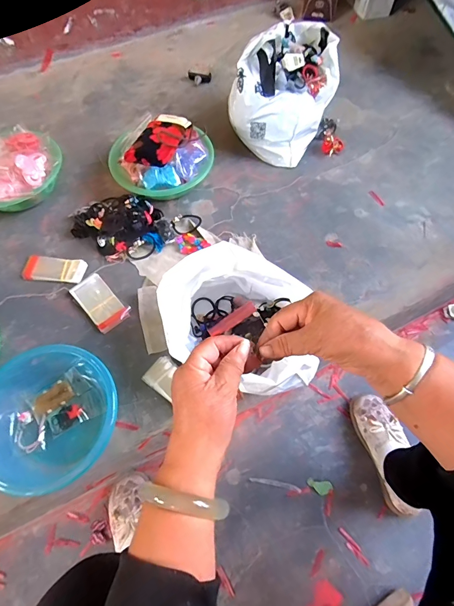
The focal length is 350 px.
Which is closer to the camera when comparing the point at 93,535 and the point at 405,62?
the point at 93,535

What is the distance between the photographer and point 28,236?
801 mm

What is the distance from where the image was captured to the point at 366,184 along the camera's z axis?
2.896ft

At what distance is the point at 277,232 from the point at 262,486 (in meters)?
0.553

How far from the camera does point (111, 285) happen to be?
74.3 cm

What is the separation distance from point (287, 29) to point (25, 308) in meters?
0.927

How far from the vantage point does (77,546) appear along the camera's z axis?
702 mm

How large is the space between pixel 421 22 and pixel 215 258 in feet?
4.456

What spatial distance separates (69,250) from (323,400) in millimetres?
668

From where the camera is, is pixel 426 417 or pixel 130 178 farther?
pixel 130 178

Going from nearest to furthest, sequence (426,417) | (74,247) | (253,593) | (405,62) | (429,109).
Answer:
(426,417) → (253,593) → (74,247) → (429,109) → (405,62)

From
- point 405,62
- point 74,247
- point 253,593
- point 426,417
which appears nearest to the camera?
point 426,417

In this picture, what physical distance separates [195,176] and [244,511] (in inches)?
28.44

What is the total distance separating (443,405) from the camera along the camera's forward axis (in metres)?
0.283

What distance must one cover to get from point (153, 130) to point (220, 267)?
373 mm

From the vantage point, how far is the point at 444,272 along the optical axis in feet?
2.488

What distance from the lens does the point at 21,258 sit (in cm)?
77.2

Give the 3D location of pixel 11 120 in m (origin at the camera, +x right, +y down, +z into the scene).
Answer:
(-0.613, -0.519, 1.005)

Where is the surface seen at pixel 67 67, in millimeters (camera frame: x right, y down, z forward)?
(-510, -752, 1125)

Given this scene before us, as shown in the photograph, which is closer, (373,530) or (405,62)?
(373,530)

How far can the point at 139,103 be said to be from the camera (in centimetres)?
104.2

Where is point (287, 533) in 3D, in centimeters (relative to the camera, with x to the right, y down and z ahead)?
(12.1, 46.2, 70.6)

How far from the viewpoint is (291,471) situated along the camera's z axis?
0.753 m
